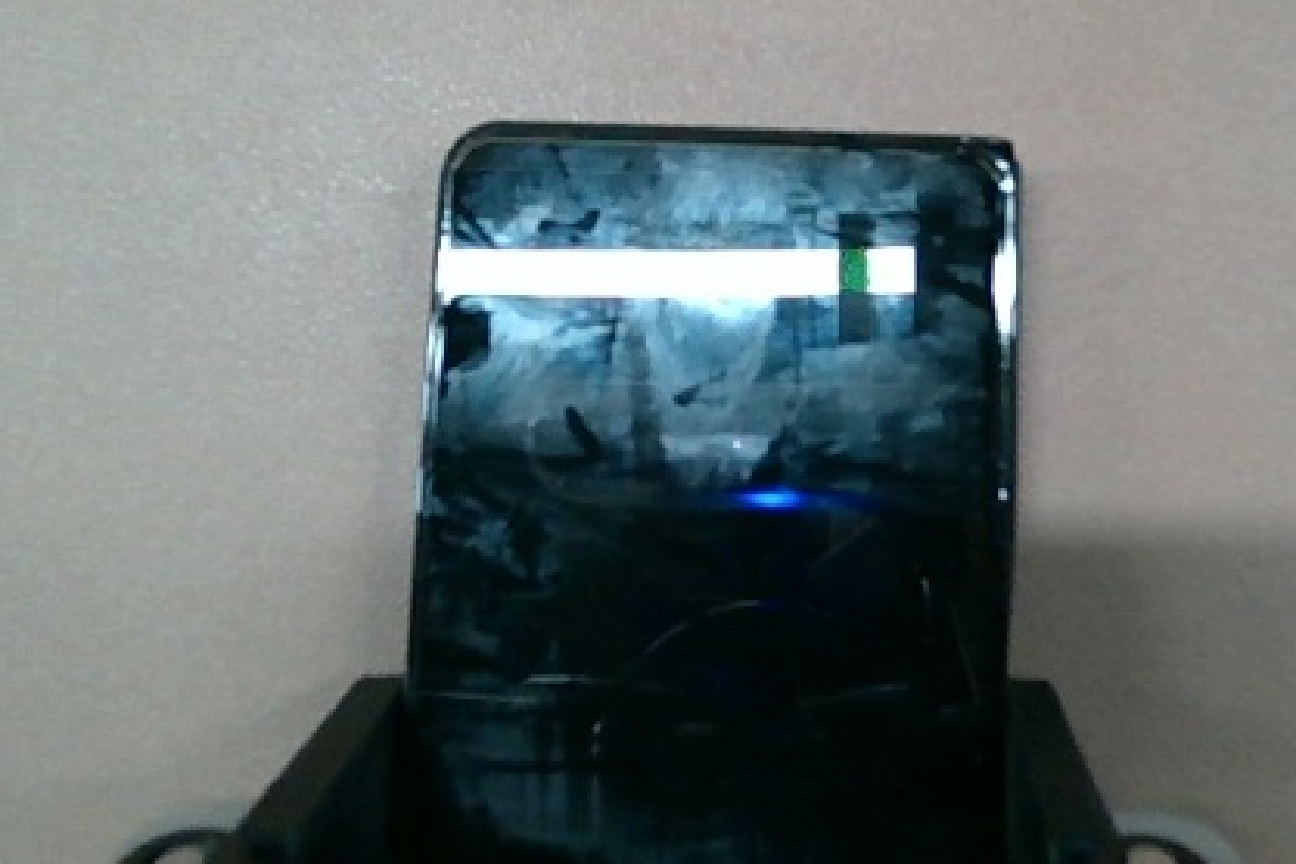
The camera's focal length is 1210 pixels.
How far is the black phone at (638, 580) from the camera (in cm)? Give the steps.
Physical span ≈ 7.0 cm
Opposite edges: (418, 574), (1008, 592)
Span in the image = √((1008 - 418)² + (592 - 574)²) = 590 px
Depth = focal length · physical span / span in the image = 1210 · 7.0 / 590 = 14.4 cm
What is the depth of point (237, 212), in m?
0.159
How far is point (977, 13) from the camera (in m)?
0.161
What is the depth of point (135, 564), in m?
0.155
